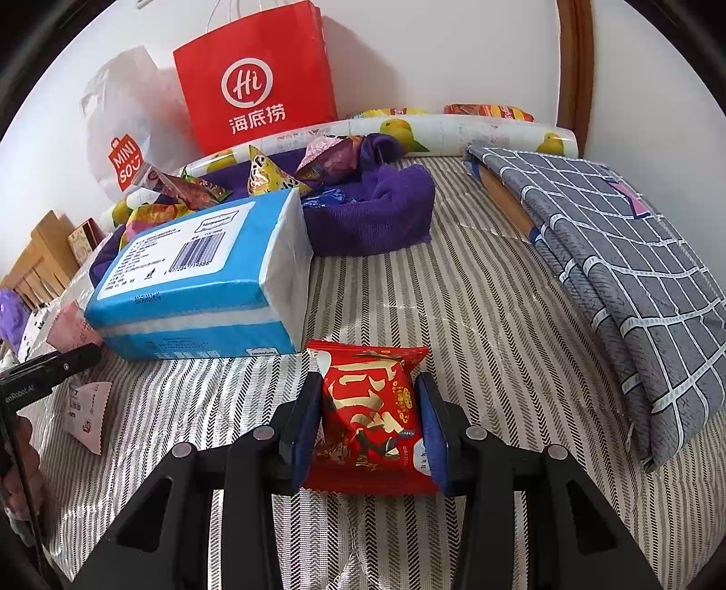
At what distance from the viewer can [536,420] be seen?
104mm

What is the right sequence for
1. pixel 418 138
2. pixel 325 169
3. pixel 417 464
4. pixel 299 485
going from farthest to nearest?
pixel 418 138, pixel 325 169, pixel 417 464, pixel 299 485

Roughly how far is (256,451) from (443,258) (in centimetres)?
16.5

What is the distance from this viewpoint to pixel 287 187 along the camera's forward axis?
9.04 inches

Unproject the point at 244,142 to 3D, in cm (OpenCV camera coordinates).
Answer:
(-19.7, -26.2, 35.3)

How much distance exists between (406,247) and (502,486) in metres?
0.17

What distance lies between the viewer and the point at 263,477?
0.200ft

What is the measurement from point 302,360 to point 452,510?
4.01 inches

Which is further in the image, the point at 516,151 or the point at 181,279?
the point at 516,151

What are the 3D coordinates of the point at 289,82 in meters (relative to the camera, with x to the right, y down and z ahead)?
(-0.113, -0.321, 0.287)

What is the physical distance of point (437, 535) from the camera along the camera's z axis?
79 millimetres

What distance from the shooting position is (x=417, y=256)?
192 mm

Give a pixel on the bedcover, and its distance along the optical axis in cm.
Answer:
(477, 318), 14.9 cm

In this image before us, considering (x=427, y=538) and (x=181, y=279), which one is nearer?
(x=427, y=538)

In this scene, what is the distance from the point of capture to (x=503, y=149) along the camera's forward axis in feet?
0.85

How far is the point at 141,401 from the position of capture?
0.13m

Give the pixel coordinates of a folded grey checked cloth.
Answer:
(613, 272)

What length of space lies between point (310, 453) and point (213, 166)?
0.40m

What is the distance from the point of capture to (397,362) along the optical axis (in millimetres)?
111
